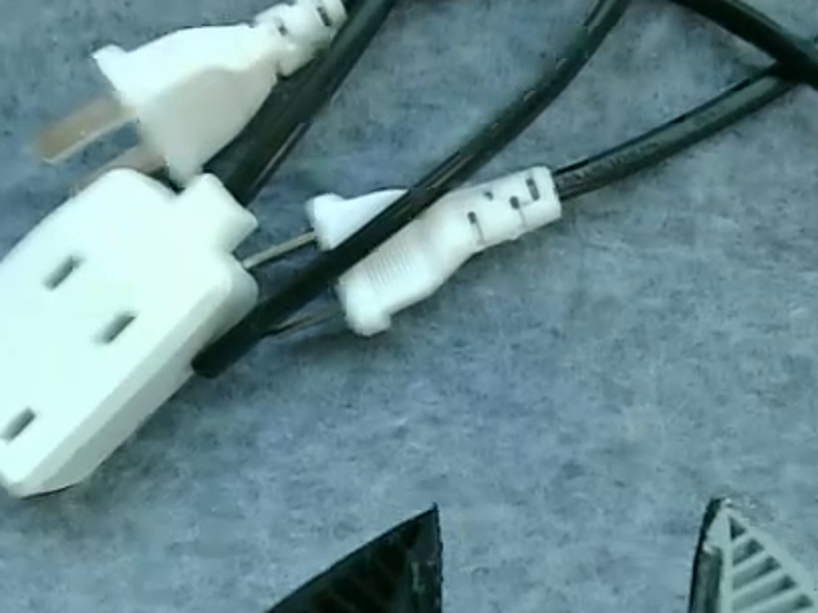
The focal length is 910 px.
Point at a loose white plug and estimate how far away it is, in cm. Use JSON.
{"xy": [200, 81], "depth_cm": 15.1}
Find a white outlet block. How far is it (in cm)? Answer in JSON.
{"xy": [79, 325], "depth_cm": 14.9}
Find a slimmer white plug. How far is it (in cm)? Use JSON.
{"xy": [430, 240], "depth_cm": 15.5}
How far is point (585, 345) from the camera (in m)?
0.167
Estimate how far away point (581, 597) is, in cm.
16.9
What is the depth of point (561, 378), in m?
0.167
